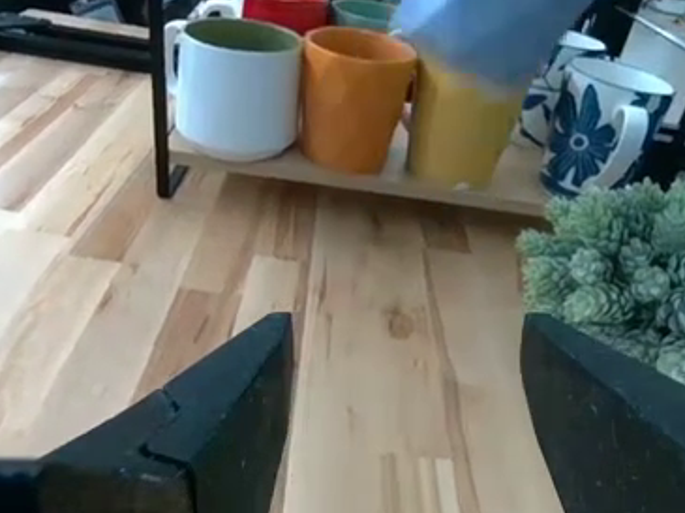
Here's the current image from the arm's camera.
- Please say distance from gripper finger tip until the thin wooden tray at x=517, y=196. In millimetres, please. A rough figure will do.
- 429 mm
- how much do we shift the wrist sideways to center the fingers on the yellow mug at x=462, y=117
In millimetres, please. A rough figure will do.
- 68 mm to the right
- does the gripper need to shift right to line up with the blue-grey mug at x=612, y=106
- yes
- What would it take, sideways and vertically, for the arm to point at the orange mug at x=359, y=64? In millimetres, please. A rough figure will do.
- 12 mm to the left, 22 mm up
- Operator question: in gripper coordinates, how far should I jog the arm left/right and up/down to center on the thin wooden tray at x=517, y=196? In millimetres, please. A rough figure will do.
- 122 mm to the right, 89 mm down
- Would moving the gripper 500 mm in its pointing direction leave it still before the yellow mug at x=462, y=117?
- no
